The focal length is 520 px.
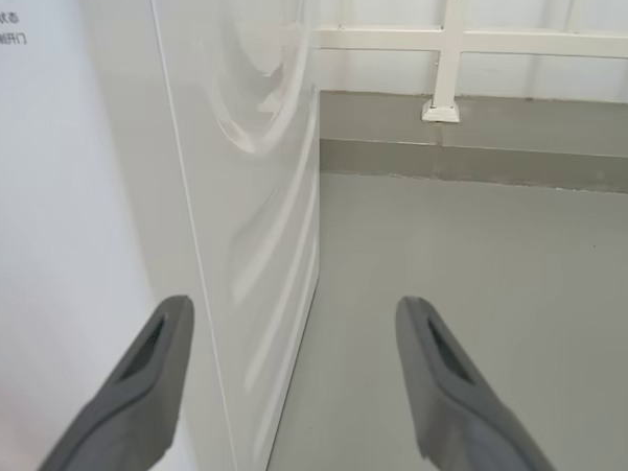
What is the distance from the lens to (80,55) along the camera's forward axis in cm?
15.0

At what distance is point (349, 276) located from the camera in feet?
2.392

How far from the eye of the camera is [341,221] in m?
0.827

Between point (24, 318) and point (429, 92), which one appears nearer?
point (24, 318)

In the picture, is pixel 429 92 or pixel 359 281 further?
pixel 429 92

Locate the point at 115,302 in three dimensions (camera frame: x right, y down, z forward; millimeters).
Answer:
(-84, 28, 210)

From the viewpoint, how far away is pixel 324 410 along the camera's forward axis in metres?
0.557

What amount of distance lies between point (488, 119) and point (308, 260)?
54.7cm

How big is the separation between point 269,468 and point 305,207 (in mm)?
264

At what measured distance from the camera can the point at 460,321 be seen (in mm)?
668

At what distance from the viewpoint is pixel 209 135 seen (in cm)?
24.9

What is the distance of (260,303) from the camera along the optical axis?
15.68 inches

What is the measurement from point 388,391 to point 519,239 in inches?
14.05

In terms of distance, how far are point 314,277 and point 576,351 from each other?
0.322 m

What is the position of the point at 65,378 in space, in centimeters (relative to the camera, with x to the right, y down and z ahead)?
(-12.7, 7.3, 25.1)

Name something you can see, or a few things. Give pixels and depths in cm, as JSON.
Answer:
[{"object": "white railing", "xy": [603, 46], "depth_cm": 85.8}]

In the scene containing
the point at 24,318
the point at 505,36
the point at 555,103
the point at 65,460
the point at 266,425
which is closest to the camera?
the point at 65,460

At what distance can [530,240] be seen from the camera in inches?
31.49
